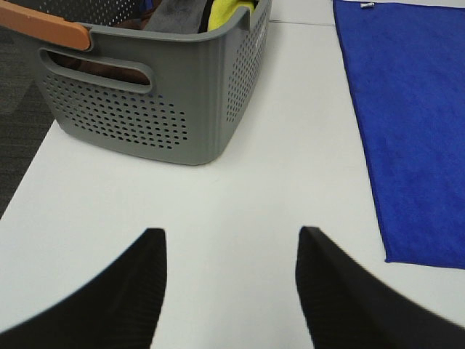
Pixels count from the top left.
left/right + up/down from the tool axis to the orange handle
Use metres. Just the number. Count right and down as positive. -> (-0.163, -0.067)
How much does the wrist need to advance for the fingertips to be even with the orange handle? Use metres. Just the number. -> 0.248
